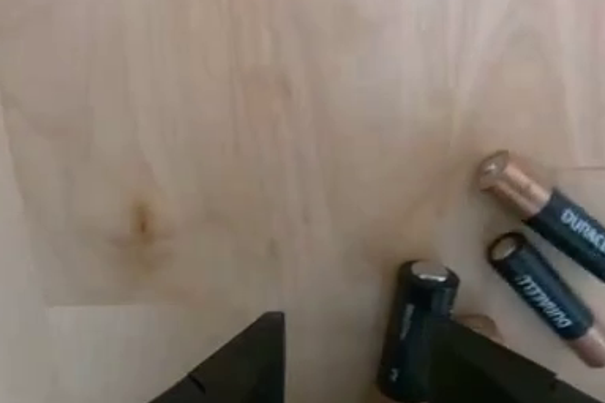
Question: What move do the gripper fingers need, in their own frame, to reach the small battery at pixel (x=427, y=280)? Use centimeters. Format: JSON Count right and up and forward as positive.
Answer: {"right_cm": 1.6, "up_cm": 0.6, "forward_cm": 1.1}

